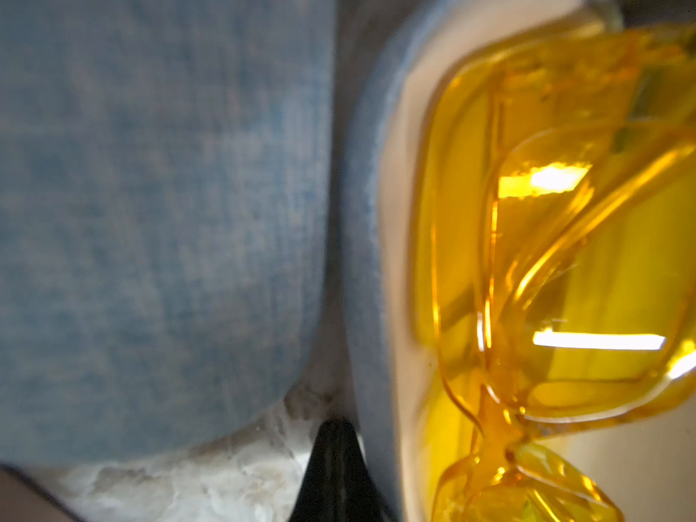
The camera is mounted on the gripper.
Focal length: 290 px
Pixel <323, 356> lies at roughly 8.1 centimeters from the camera.
The distance from the camera to pixel <349, 474> is 6.9 centimeters.
The z-distance from the camera to pixel <264, 486> is 9.4 centimeters.
